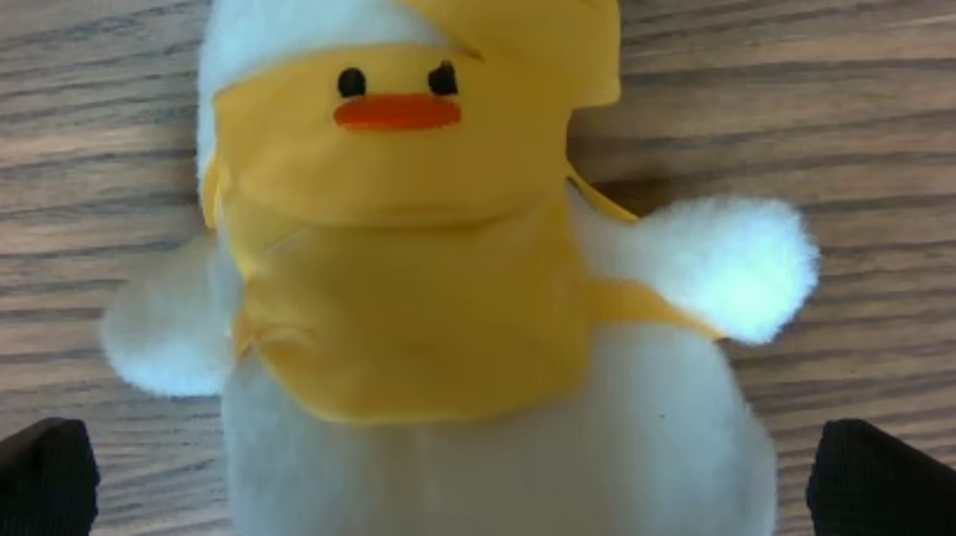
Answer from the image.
Operator: Compute the displacement from the fingertips to the duck in the end-effector frame. Measure in cm. Answer in JSON. Positive means right and up and forward.
Robot: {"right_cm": 0.1, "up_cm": 2.5, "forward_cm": -0.7}
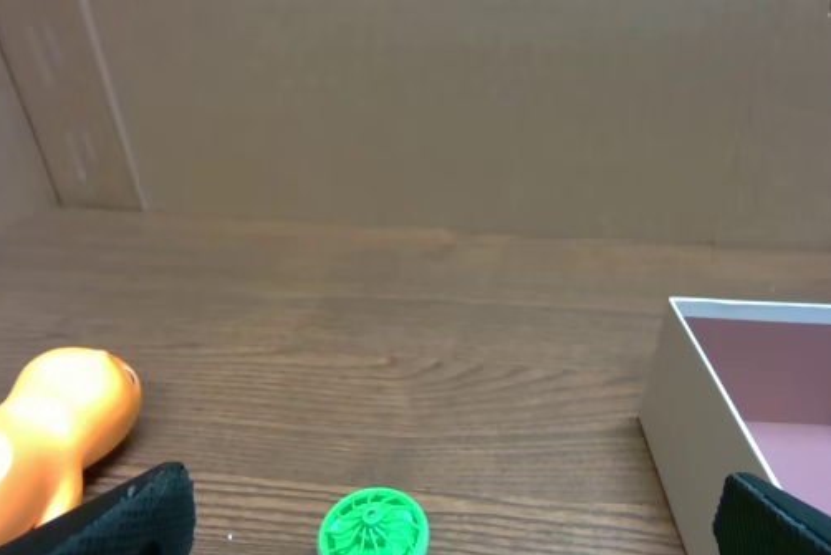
Operator: Compute the displacement from the fingertips to the green disc in the end-effector frame. Measure in cm. Answer in JSON. Positive means right and up and forward.
Robot: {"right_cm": -3.8, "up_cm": -13.1, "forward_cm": 9.9}
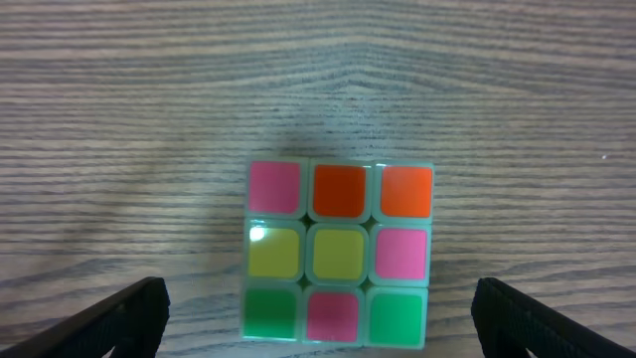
Operator: Compute the displacement from the fingertips to the colour cube in the end-effector frame. Measure in cm. Answer in JSON. Positive means right and up and forward.
Robot: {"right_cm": 0.7, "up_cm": 1.6, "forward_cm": 0.6}
